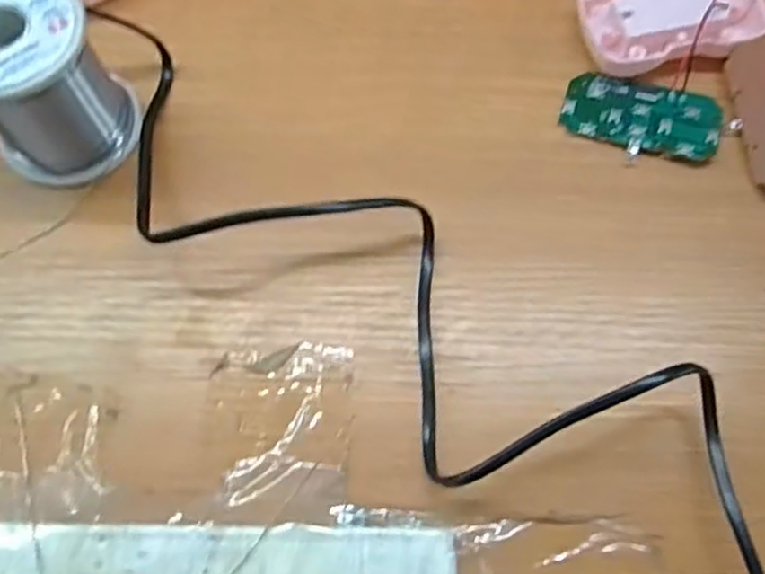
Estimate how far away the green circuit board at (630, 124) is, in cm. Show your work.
Endpoints: (562, 103), (721, 135)
Real size ≈ 7.8 cm
Apparent size = sqrt((721 - 562)^2 + (135 - 103)^2) = 162 px
Focal length ≈ 710 px
Depth = focal length * real size / apparent size = 710 * 7.8 / 162 = 34.2 cm
